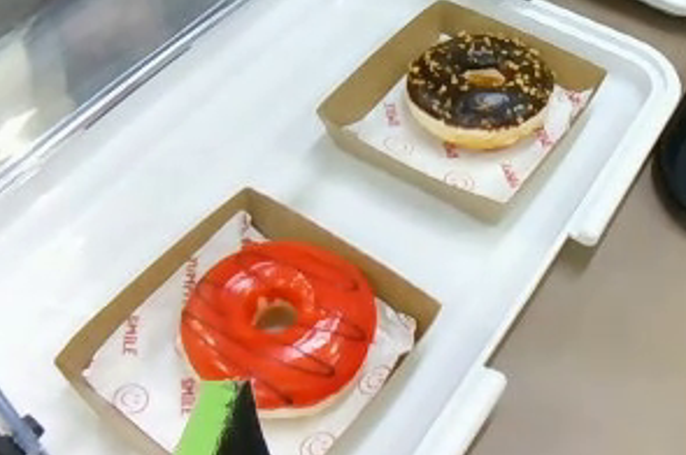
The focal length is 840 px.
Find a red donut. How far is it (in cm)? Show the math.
Location: (298, 363)
Endpoints: (198, 282), (361, 363)
Span in pixels = √((361 - 198)² + (363 - 282)²) = 182 px
Physical span ≈ 8.9 cm
Distance = focal length × physical span / span in pixels = 840 × 8.9 / 182 = 41.1 cm
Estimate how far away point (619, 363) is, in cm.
42.9
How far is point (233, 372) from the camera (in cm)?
37.3
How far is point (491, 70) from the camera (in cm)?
53.9
